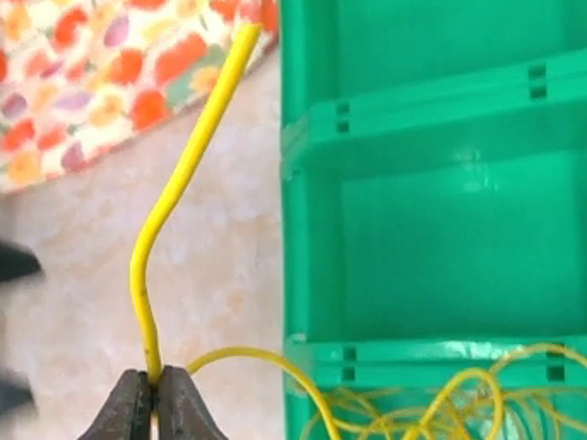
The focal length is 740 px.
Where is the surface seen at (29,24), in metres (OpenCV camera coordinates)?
(-0.214, -0.159, 0.588)

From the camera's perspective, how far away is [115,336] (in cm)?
51.1

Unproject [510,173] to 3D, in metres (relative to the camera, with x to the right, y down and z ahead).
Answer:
(0.114, -0.024, 0.422)

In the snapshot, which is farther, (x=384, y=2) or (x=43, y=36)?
(x=43, y=36)

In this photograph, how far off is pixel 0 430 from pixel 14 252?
10.64 inches

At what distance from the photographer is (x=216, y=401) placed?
0.471 meters

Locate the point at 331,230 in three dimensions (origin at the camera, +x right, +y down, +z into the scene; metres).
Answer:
(0.020, 0.007, 0.439)

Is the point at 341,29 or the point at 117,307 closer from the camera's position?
the point at 341,29

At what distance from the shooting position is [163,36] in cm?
52.4

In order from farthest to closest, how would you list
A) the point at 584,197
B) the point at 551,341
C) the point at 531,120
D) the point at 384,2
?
the point at 384,2, the point at 584,197, the point at 531,120, the point at 551,341

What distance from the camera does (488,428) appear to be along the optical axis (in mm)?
366

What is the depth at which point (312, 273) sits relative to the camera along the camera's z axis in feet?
1.360

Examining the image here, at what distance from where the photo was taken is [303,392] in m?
0.394

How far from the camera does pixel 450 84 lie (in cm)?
36.4

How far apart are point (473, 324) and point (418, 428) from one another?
3.85 inches

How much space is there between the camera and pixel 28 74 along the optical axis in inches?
22.75

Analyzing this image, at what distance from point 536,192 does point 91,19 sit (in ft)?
1.131

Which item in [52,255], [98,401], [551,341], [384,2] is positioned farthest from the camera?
[52,255]

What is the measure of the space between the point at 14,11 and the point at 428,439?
1.541 feet

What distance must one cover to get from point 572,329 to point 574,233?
0.049 m

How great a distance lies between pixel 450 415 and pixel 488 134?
0.137m

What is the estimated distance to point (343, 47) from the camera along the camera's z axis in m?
0.476
